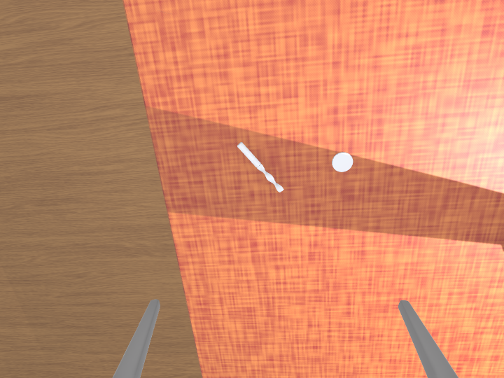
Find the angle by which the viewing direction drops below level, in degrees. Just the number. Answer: 66
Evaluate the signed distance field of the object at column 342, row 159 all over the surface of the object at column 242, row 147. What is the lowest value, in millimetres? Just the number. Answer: 52
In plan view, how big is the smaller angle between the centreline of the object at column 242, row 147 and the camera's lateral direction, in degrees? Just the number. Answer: 49
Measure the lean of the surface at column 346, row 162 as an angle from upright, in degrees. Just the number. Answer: 90
